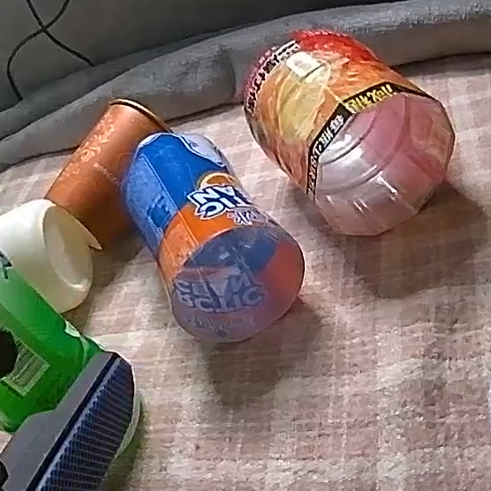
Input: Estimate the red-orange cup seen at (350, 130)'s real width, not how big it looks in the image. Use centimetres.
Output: 7.4 cm.
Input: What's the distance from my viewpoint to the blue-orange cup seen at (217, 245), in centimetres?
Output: 22.6 cm.
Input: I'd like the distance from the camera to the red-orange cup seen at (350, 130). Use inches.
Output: 9.3 in.
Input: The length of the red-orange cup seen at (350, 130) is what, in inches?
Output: 4.5 in.
